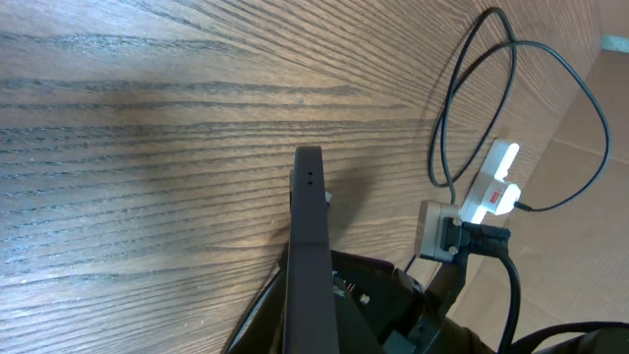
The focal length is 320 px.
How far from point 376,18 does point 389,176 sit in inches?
6.00

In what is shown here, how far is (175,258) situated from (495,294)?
2.915 ft

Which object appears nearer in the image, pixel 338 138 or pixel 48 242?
pixel 48 242

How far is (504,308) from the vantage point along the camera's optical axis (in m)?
0.816

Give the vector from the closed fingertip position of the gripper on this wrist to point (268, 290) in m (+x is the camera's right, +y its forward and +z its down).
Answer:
(-0.037, 0.160, 0.057)

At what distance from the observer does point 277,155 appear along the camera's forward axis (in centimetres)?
20.8

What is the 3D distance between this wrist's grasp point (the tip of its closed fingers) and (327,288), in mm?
25

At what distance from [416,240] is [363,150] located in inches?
3.35

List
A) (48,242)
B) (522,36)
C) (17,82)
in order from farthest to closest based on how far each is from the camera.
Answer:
(522,36) → (48,242) → (17,82)

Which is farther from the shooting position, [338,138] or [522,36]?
[522,36]

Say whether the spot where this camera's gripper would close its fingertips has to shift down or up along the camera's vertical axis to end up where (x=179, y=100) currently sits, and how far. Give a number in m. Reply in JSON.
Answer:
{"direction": "up", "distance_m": 0.070}

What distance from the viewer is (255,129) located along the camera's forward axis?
0.188 m

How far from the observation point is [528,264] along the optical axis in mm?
787

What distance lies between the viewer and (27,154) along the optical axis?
0.123m

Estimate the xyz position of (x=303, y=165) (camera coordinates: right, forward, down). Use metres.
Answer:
(-0.004, 0.110, -0.004)

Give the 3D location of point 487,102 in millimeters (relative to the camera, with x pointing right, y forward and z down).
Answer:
(218, 402, -95)

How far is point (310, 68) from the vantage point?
7.70 inches

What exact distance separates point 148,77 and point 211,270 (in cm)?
13.0

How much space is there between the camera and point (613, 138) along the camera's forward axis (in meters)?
0.692

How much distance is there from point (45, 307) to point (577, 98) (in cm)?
97.4

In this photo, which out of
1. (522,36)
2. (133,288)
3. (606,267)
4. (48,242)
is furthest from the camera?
(606,267)

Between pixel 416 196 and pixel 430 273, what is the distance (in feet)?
0.840

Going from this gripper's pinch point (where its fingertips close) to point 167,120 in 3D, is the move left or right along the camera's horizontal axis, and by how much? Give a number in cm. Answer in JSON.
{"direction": "left", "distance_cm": 7.0}

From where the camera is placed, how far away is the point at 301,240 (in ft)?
0.275

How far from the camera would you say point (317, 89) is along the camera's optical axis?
20.7cm

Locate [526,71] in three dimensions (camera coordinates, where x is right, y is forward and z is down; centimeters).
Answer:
(29.7, 44.7, -15.0)

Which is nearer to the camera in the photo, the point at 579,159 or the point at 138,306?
the point at 138,306
